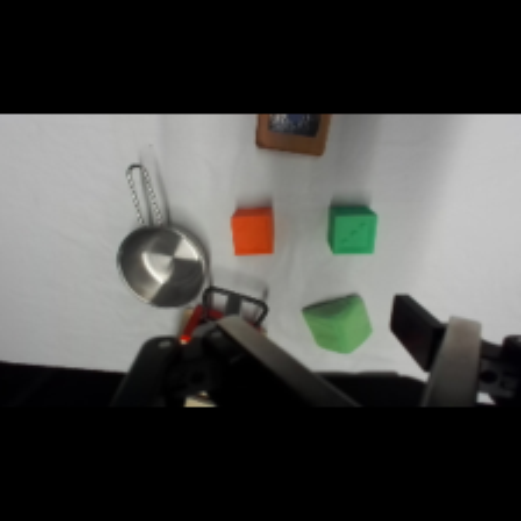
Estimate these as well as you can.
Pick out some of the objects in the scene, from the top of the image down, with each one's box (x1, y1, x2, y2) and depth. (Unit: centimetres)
1. brown wooden frame: [256, 114, 330, 156]; 36.7 cm
2. metal pan: [116, 165, 207, 307]; 47.0 cm
3. green cube: [328, 207, 377, 254]; 37.7 cm
4. orange cube: [230, 207, 274, 256]; 39.0 cm
5. green cube: [302, 295, 372, 354]; 44.5 cm

